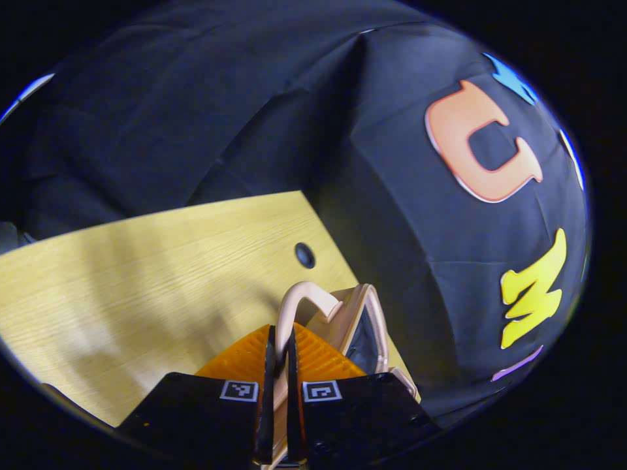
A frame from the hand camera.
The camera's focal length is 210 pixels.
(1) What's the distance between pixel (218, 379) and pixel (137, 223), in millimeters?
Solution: 177 mm
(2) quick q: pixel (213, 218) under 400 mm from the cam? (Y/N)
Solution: Y
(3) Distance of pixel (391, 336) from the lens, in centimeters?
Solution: 46.9 cm
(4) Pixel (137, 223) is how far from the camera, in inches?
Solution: 5.7 in
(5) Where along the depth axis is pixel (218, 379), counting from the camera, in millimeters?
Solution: 56 mm
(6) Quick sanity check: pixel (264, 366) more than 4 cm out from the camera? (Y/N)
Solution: Y
